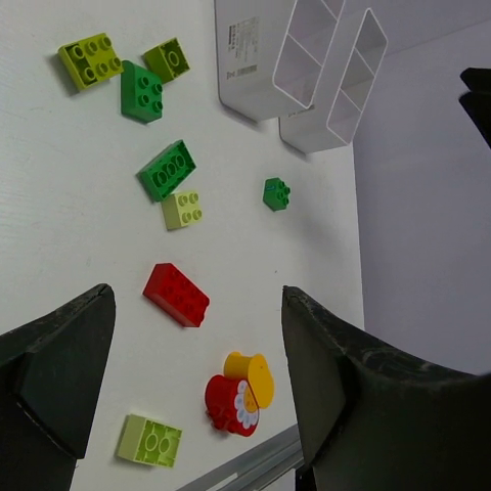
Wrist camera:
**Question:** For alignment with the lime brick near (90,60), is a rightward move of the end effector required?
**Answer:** no

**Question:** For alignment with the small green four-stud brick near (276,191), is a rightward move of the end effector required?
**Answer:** yes

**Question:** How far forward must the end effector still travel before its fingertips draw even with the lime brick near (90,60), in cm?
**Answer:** 22.1 centimetres

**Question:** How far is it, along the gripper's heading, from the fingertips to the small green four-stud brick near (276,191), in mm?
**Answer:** 308 millimetres

